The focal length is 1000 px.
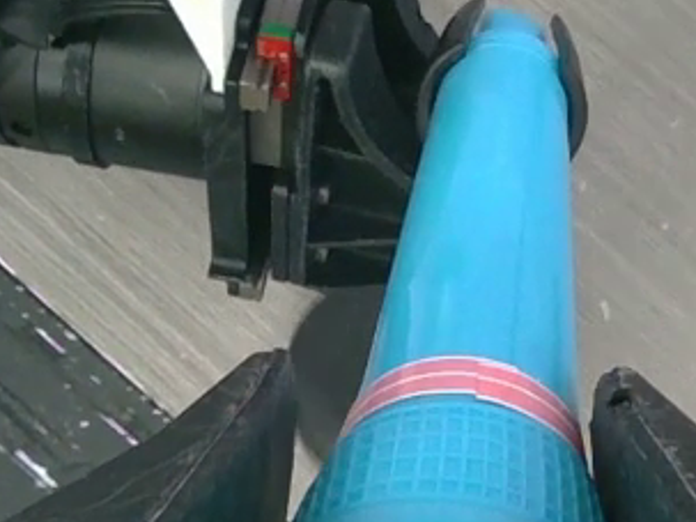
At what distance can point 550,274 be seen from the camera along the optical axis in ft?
0.510

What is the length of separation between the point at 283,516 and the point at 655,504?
0.194ft

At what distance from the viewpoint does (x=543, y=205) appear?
6.77 inches

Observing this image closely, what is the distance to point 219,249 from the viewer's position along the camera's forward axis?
279mm

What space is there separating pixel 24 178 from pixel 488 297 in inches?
15.27

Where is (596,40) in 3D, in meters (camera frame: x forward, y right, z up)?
(0.477, 0.122, 0.108)

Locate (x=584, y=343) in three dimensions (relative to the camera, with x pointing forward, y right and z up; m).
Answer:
(0.471, 0.115, -0.040)

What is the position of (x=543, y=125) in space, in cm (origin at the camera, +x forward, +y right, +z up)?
(19.9, 4.0, 2.8)

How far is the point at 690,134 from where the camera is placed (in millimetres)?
472

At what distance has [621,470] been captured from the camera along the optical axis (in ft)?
0.379

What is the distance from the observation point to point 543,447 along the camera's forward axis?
0.391 ft

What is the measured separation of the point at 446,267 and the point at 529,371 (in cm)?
2.7

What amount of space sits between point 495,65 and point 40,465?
0.344 m

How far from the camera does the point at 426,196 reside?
17.9 centimetres

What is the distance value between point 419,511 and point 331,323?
0.367m

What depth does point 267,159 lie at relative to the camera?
25.2 cm

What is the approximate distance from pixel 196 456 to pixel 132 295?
0.386 metres

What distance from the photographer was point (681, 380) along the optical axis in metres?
0.467
